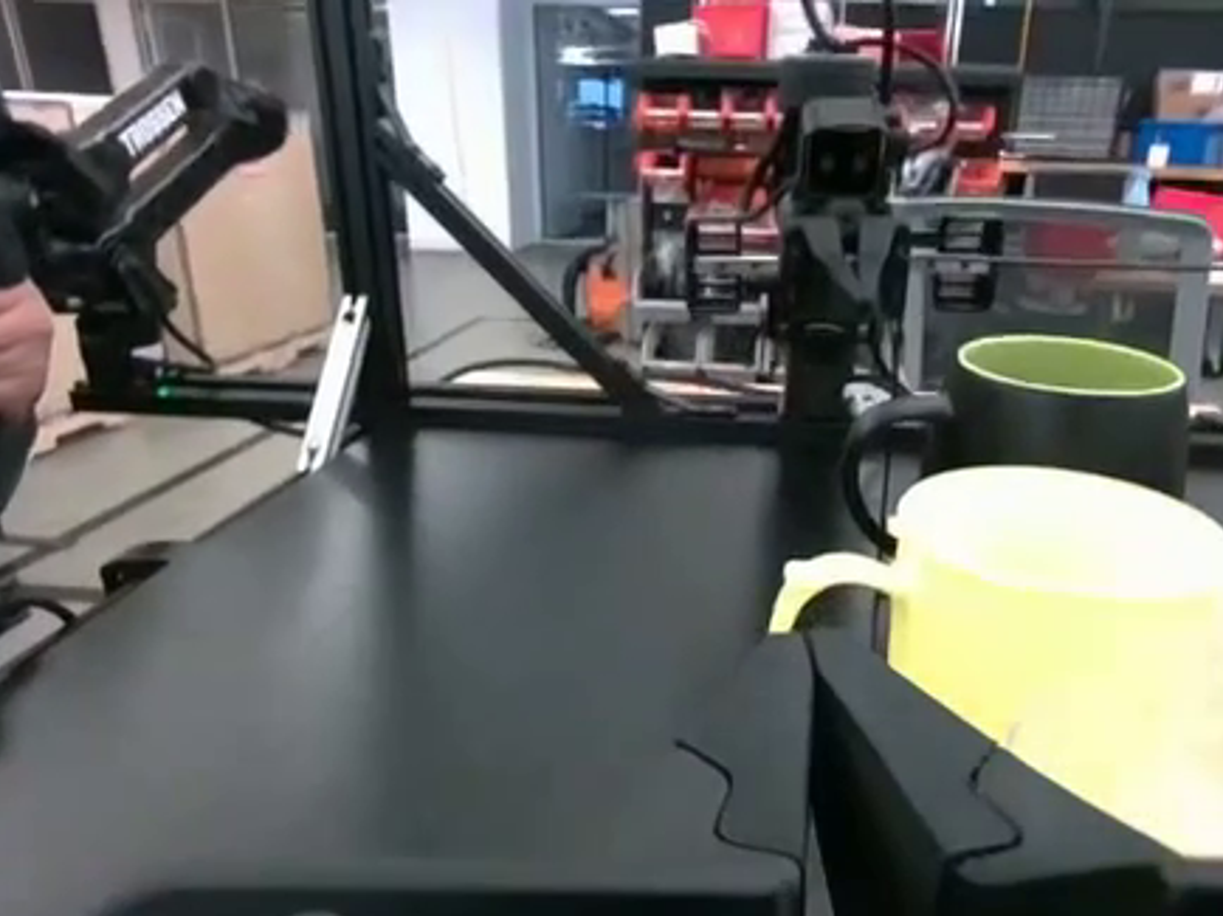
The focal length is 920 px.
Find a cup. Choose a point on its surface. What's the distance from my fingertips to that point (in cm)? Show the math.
Where the fingertips would meet: at (805, 666), depth ≈ 10.9 cm
Cup: at (1063, 404), depth ≈ 30.5 cm
Forward = object depth − fingertip depth = 30.5 − 10.9 = 19.6 cm
Right of the fingertips ≈ 10.5 cm
Down from the fingertips ≈ -5.4 cm
Total distance = √(forward² + right² + down²) = √(19.6² + 10.5² + (-5.4)²) = 22.9 cm
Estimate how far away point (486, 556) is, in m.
0.506
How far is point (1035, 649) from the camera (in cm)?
20.1
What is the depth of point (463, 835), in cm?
30.8
